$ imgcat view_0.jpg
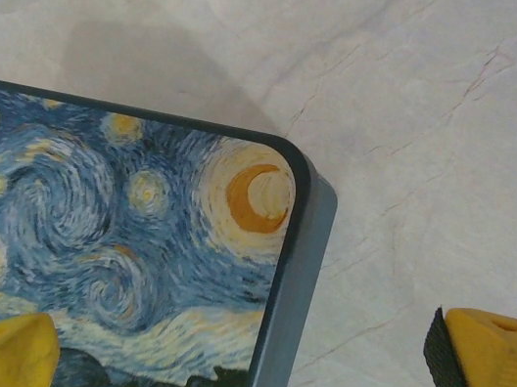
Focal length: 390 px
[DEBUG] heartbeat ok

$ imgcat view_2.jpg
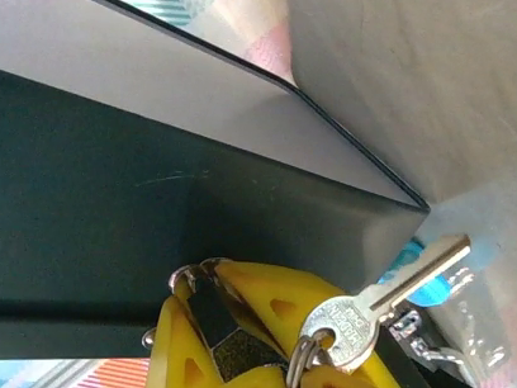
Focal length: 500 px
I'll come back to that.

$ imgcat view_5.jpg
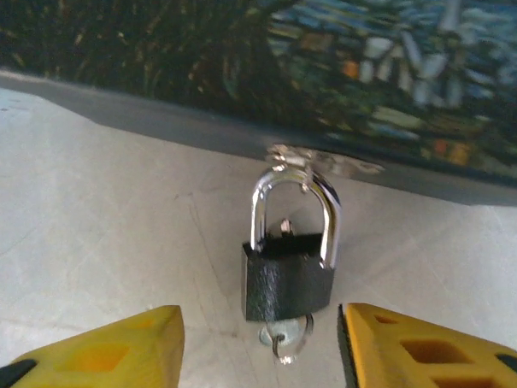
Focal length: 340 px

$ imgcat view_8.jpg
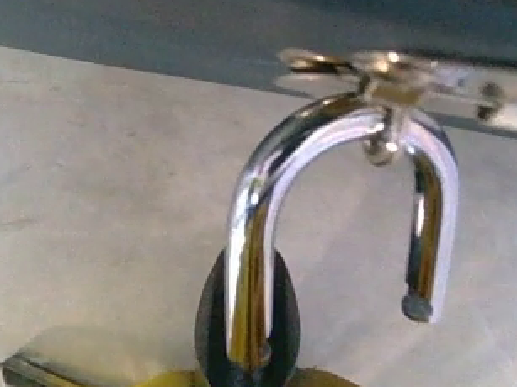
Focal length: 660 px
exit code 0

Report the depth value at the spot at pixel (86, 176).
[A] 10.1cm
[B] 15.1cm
A
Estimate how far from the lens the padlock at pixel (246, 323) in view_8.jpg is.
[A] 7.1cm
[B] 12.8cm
A
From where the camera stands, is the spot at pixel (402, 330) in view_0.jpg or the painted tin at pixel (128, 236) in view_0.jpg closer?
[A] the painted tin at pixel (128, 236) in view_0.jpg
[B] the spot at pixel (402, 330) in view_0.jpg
A
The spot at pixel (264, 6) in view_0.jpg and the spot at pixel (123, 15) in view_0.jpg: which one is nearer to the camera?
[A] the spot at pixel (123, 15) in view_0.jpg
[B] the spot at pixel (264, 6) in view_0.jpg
B
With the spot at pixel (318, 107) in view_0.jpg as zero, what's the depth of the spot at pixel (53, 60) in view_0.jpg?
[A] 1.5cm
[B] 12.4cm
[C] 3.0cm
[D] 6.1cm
D
